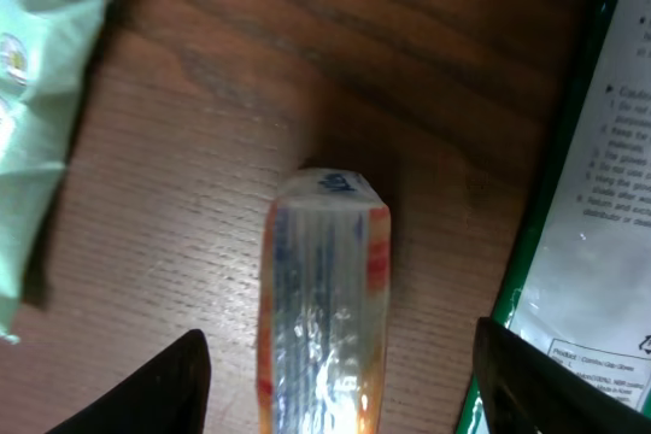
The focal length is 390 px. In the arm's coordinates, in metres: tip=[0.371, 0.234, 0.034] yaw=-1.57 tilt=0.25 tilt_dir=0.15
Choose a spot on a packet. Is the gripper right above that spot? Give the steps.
Packet: pixel (328, 223)
Where the gripper would land: (330, 358)
Error right in the picture ≈ 0.000 m
Error up in the picture ≈ 0.035 m
Picture right, in the arm's axes = (cos(yaw), sin(yaw)) = (cos(-1.57), sin(-1.57)) = (0.001, -1.000)
Picture up, in the arm's axes = (-sin(yaw), cos(yaw)) = (1.000, 0.001)
Move = error right * picture right + error up * picture up = 0.000 * (0.001, -1.000) + 0.035 * (1.000, 0.001) = (0.035, 0.000) m
Goal = tip + move = (0.371, 0.234) + (0.035, 0.000) = (0.406, 0.234) m
Distance to move = sqrt(0.035^2 + 0.000^2) = 0.035 m
Lined up (within 0.02 m)? 0.035 >= 0.02, so no
